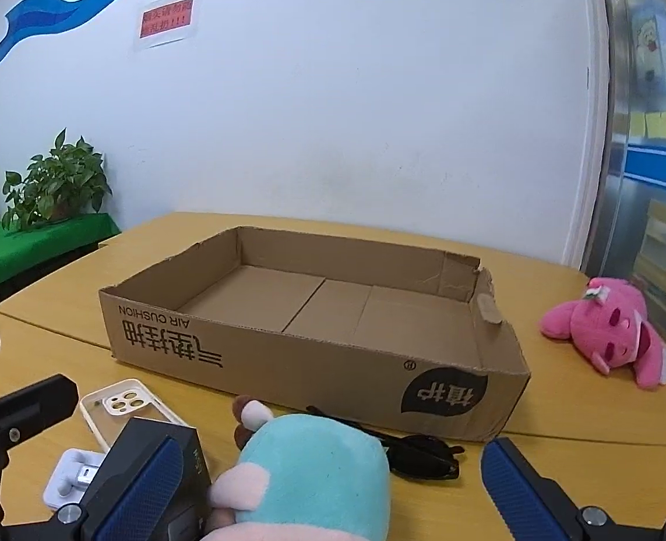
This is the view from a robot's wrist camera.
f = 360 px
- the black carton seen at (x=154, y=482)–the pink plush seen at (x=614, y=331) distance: 55.2 centimeters
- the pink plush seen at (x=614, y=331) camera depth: 39.2 centimeters
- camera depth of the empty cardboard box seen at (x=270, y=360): 30.3 centimeters
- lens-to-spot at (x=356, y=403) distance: 29.5 centimeters
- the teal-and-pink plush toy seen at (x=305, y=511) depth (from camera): 13.8 centimeters
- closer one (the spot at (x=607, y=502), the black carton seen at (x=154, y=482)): the black carton seen at (x=154, y=482)
